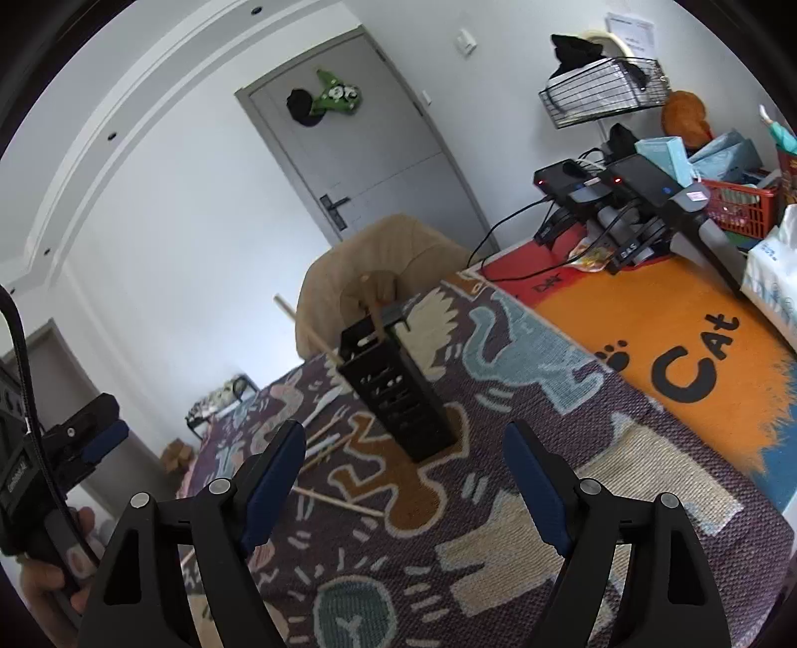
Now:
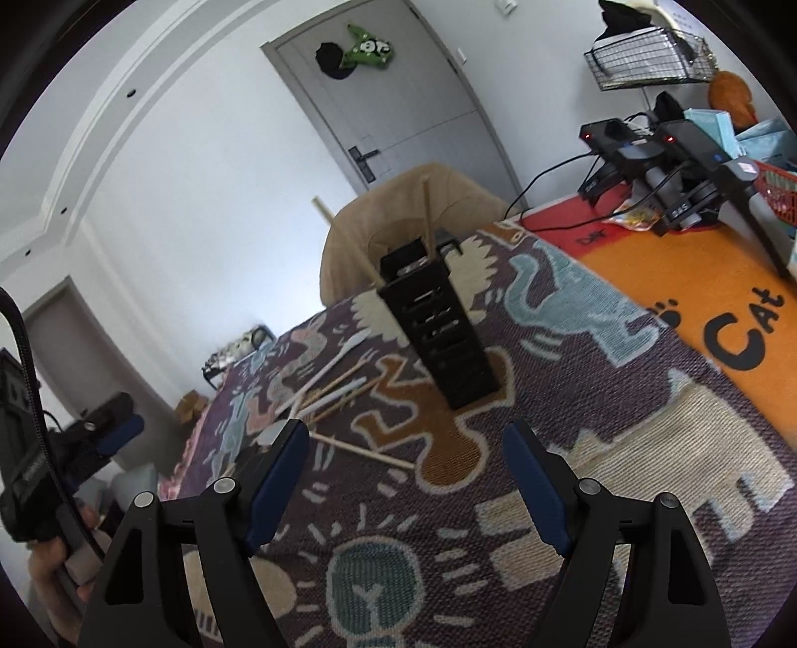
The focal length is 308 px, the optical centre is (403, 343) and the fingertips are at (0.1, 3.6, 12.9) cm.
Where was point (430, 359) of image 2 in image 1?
[391, 422]
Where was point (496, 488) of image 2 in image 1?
[453, 531]
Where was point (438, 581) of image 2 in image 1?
[407, 611]
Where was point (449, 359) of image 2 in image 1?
[410, 419]
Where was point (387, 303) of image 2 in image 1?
[347, 378]
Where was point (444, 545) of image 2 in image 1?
[411, 581]
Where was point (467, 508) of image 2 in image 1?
[429, 548]
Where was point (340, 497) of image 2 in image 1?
[321, 543]
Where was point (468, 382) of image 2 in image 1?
[427, 438]
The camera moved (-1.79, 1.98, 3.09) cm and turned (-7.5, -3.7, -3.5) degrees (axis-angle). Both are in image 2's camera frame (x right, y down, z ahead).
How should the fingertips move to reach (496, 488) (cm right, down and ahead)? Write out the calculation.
Match in image 1: (453, 531)
Lens distortion: too large to triangulate
Estimated depth ≈ 17.4 cm
Right of the camera ≈ 5.9 cm
Down from the camera ≈ 9.2 cm
Offset = (right, down, depth) - fingertips = (5.9, 9.2, 17.4) - (0.1, 3.6, 12.9) = (5.8, 5.6, 4.5) cm
Would closing now pinch that exact spot? no
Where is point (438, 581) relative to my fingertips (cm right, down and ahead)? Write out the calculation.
Match in image 1: (407, 611)
Lens distortion: too large to triangulate
Estimated depth ≈ 14.2 cm
Right of the camera ≈ 2.1 cm
Down from the camera ≈ 14.2 cm
Offset = (right, down, depth) - fingertips = (2.1, 14.2, 14.2) - (0.1, 3.6, 12.9) = (2.0, 10.6, 1.3) cm
Would closing now pinch that exact spot? no
